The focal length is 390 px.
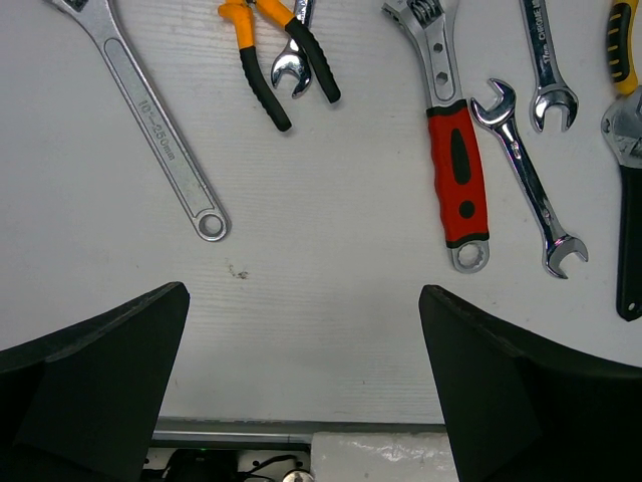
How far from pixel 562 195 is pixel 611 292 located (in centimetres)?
10.0

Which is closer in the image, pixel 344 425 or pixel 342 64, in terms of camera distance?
pixel 342 64

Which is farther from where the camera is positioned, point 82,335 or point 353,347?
point 353,347

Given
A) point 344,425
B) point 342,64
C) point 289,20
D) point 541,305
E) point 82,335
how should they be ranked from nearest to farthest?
1. point 82,335
2. point 289,20
3. point 342,64
4. point 541,305
5. point 344,425

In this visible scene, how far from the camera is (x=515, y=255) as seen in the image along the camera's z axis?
1.049ft

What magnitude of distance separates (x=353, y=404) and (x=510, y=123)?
26.5 cm

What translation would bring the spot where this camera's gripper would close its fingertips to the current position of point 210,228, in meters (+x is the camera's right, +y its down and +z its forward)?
(-0.078, -0.032, 0.157)

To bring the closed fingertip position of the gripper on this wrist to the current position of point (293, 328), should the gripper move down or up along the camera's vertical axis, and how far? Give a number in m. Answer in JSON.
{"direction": "down", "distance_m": 0.051}

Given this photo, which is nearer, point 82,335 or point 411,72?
point 82,335

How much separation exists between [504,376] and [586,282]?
1.010 feet

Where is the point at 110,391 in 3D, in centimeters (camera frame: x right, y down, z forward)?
(-5.1, 3.5, 9.6)

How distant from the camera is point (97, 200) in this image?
299 millimetres

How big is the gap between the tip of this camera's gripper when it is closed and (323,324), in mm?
187

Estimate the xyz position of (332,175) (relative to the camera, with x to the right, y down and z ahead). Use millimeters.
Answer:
(12, -55, 299)

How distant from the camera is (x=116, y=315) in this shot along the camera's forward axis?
0.349 ft

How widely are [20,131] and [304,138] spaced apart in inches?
8.22

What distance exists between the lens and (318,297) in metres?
0.323

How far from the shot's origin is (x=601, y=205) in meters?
0.311

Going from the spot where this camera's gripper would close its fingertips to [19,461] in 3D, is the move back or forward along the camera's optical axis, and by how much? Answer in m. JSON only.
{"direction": "back", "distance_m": 0.079}

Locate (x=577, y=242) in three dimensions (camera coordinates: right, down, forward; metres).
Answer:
(0.211, -0.004, 0.314)

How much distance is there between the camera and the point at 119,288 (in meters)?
0.317

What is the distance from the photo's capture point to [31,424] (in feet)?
0.229

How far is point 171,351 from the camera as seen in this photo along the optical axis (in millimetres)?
135

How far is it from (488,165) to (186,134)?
230 mm

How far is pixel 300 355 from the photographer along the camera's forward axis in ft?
1.103

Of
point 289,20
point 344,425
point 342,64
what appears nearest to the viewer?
point 289,20

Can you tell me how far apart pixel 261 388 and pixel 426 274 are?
173 millimetres
